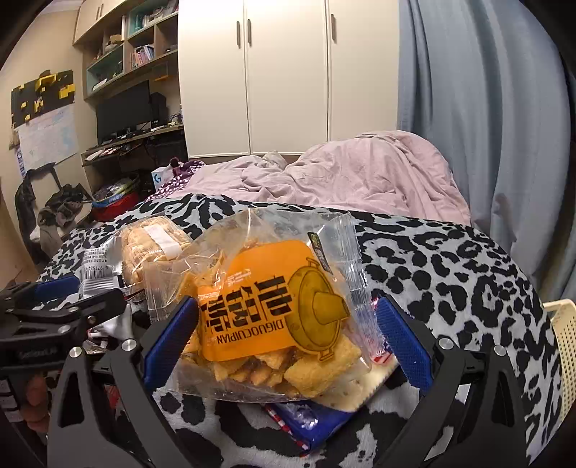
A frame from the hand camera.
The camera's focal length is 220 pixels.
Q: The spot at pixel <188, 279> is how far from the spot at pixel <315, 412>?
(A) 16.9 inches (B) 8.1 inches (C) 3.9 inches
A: C
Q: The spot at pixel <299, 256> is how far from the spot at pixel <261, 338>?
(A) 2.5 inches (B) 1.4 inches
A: B
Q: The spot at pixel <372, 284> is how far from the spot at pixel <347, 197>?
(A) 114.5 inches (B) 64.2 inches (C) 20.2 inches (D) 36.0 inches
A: C
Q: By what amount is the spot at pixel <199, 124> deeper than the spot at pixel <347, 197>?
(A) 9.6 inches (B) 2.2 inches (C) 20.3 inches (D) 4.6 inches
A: C
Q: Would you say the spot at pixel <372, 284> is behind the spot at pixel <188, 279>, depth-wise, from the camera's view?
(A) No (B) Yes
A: B
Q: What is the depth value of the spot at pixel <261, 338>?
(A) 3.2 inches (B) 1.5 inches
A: A
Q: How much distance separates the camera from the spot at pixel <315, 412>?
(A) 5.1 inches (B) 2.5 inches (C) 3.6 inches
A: C
